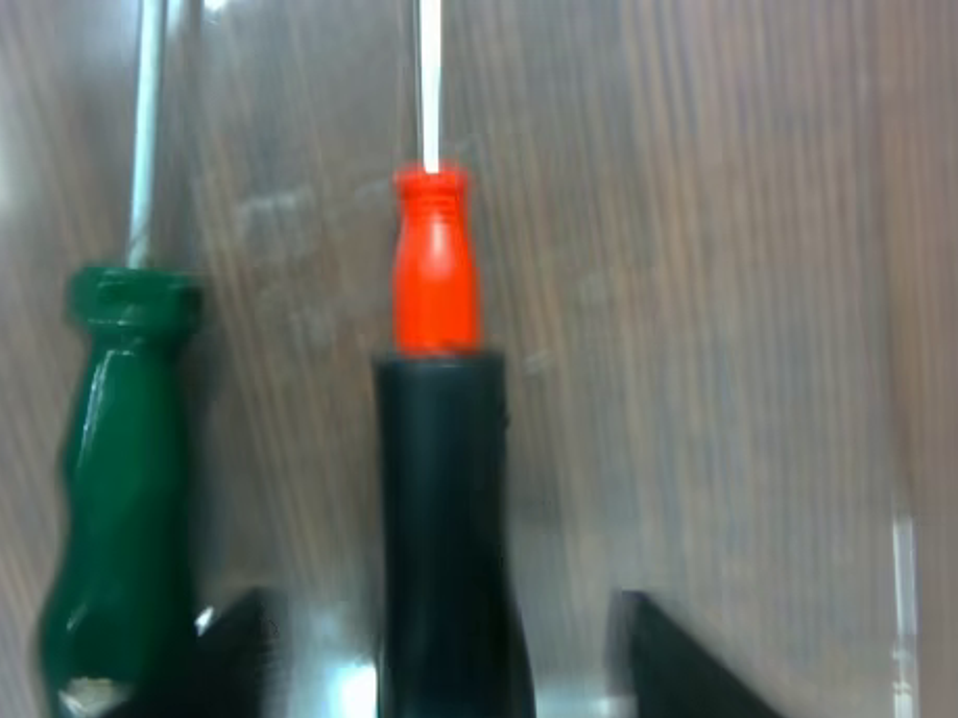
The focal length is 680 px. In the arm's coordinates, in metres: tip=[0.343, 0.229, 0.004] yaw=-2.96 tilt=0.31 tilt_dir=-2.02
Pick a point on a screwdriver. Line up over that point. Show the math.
Screwdriver: pixel (458, 689)
Where the gripper would land: (447, 621)
Error right in the picture ≈ -0.001 m
Error up in the picture ≈ -0.003 m
Picture right, in the arm's axes = (cos(yaw), sin(yaw)) = (cos(-2.96), sin(-2.96)) = (-0.984, -0.181)
Picture up, in the arm's axes = (-sin(yaw), cos(yaw)) = (0.181, -0.984)
Move = error right × picture right + error up × picture up = -0.001 × (-0.984, -0.181) + (-0.003) × (0.181, -0.984) = (0.000, 0.003) m
New position = tip + move = (0.343, 0.229) + (0.000, 0.003) = (0.343, 0.232) m
Distance to move = √(0.000² + 0.003²) = 0.003 m
Lined up to begin with (within 0.02 m)? 0.003 < 0.02, so yes
